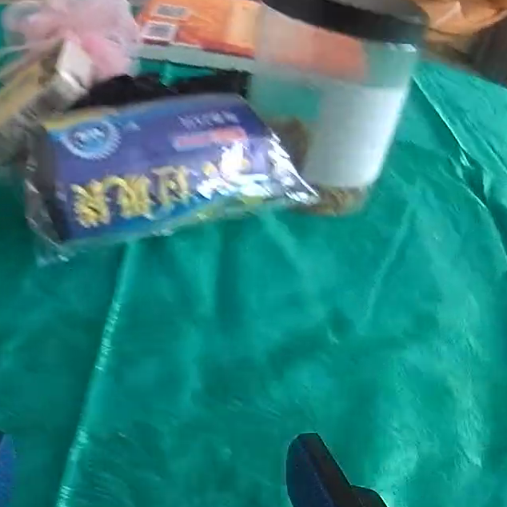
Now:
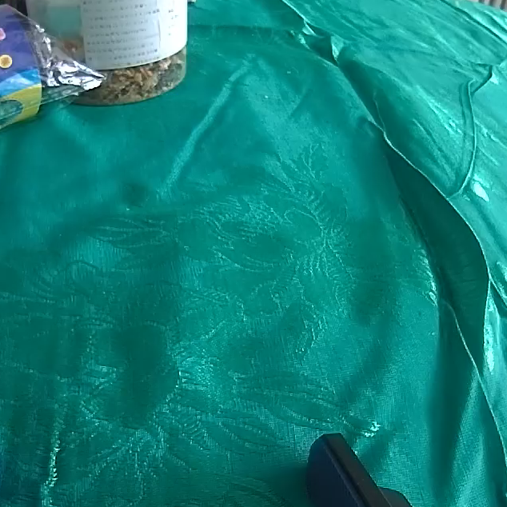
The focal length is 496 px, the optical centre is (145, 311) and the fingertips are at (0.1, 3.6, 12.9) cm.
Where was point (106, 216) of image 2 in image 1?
[318, 343]
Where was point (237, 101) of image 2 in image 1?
[414, 238]
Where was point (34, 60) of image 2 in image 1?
[267, 168]
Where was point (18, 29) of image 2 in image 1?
[257, 134]
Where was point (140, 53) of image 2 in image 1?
[349, 177]
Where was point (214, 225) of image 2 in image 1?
[400, 369]
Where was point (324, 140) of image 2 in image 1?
[477, 292]
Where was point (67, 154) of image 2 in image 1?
[278, 265]
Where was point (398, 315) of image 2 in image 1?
out of view
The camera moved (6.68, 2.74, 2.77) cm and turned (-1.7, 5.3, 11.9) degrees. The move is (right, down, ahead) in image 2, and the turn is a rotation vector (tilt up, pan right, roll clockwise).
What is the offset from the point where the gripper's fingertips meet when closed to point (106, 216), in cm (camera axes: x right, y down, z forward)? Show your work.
In image 1: (318, 343)
Lens distortion: small
With the camera's turn undone = (318, 343) rotated by (1.7, -5.3, -11.9) degrees = (270, 297)
Parallax in x = 270 - 106 = 164 px
Pixels from centre = 270 - 145 = 125 px
Depth = (focal length * move right - pixels from centre * move ahead) / parallax = (496 * 6.68 - 125 * 2.77) / 164 = (3313.28 - 346.25) / 164 = 2967.03 / 164 = 18.1 cm
Right of the camera = (x - centre x) * depth / focal length = (106 - 145) * 18.1 / 496 = -1.4 cm
Down from the camera = (y - centre y) * depth / focal length = (216 - 311) * 18.1 / 496 = -3.5 cm
From the fingertips = (right, down, depth) - fingertips = (-1.4, -3.5, 18.1) - (0.1, 3.6, 12.9) = (-1.5, -7.1, 5.2) cm
Between the fingers? no
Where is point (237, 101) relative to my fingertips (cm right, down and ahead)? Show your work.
In image 1: (414, 238)
Lens distortion: too large to triangulate
Depth ≈ 22.2 cm
Right of the camera ≈ 4.4 cm
Down from the camera ≈ -10.1 cm
From the fingertips = (right, down, depth) - fingertips = (4.4, -10.1, 22.2) - (0.1, 3.6, 12.9) = (4.3, -13.7, 9.3) cm
Between the fingers? no
